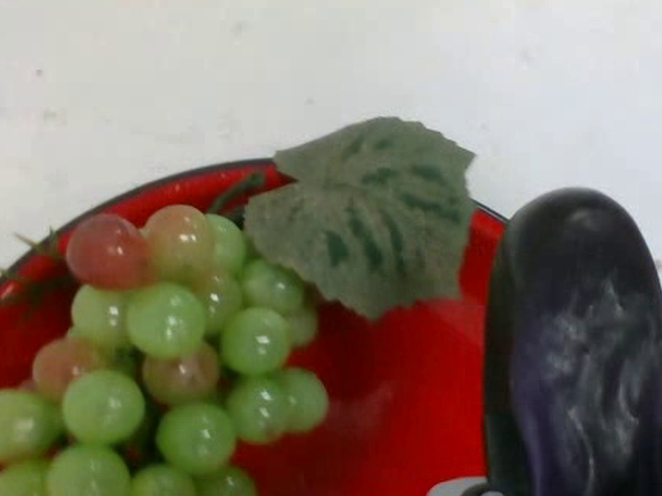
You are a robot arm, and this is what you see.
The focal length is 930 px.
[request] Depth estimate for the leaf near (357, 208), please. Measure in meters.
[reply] That's 0.297 m.
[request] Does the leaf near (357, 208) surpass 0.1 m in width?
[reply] Nope.
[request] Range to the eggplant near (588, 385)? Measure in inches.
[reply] I'd estimate 7.3 in.
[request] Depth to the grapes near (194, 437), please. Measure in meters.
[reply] Close to 0.258 m.
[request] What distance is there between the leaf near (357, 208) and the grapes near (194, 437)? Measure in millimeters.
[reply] Estimated: 89 mm.
